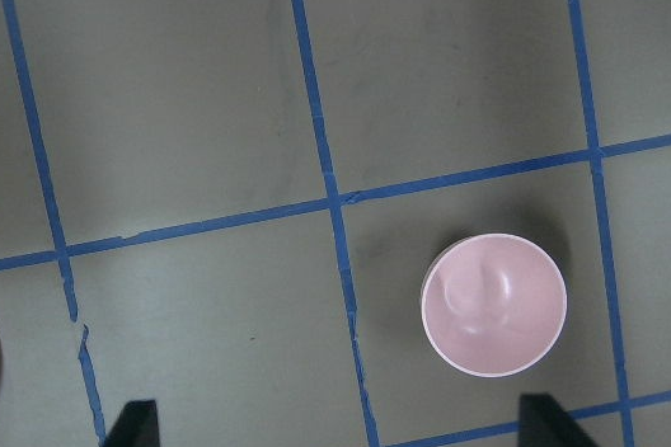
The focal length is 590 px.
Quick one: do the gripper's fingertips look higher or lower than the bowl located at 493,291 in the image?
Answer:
In the image, the gripper's fingertips appear lower than the bowl located at 493,291.
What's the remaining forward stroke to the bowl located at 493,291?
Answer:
The bowl located at 493,291: 370 mm.
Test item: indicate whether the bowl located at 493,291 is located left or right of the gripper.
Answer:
For the bowl located at 493,291, it's right.
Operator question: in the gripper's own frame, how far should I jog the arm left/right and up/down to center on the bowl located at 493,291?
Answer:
Shift 168 mm right and 65 mm down.
